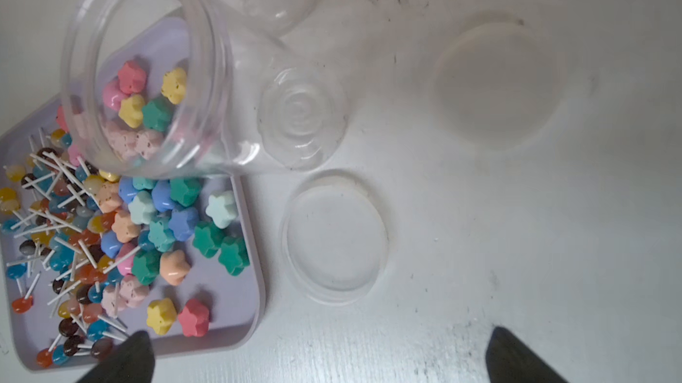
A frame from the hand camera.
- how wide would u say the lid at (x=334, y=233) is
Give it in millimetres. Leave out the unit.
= 67
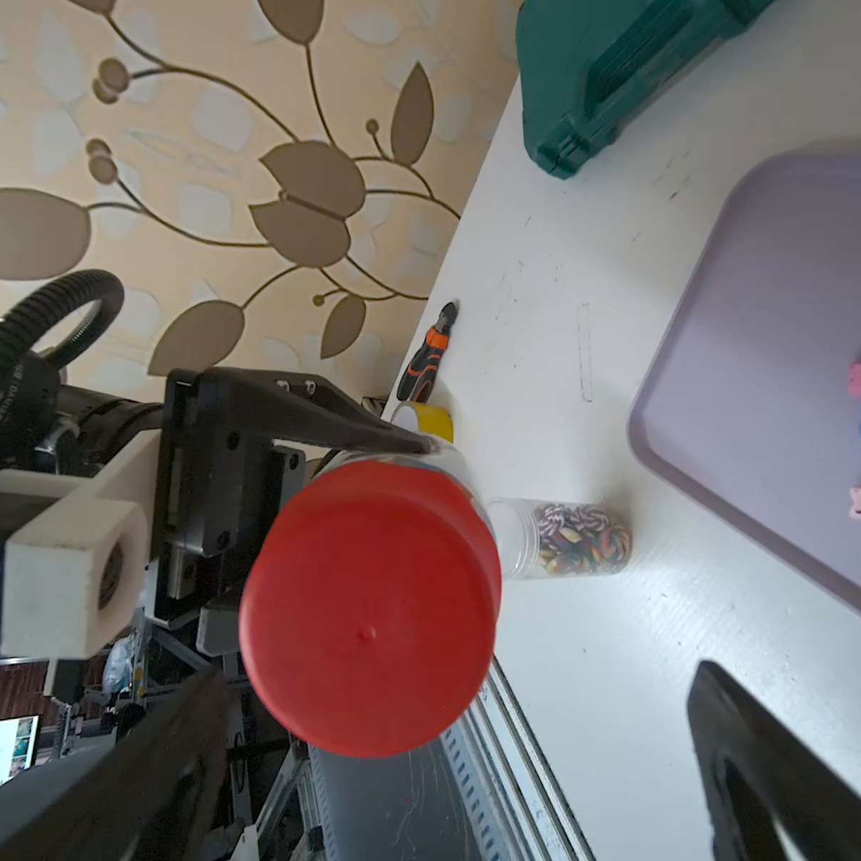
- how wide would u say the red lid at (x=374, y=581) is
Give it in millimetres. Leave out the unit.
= 61
